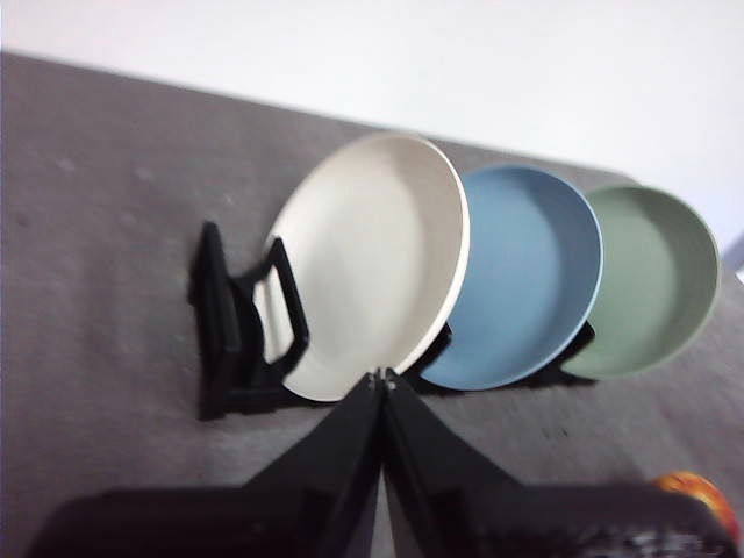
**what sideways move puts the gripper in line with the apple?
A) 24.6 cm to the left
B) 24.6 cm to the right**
B

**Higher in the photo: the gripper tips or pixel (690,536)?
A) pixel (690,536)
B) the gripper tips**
B

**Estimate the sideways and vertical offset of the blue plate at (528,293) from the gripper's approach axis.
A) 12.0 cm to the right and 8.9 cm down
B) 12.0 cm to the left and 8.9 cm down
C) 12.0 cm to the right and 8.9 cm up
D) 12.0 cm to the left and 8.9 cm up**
A

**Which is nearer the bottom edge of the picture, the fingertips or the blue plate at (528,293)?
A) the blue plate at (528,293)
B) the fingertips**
B

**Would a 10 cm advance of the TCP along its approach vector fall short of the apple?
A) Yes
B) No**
A

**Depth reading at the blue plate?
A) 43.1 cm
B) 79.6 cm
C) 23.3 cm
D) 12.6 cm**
A

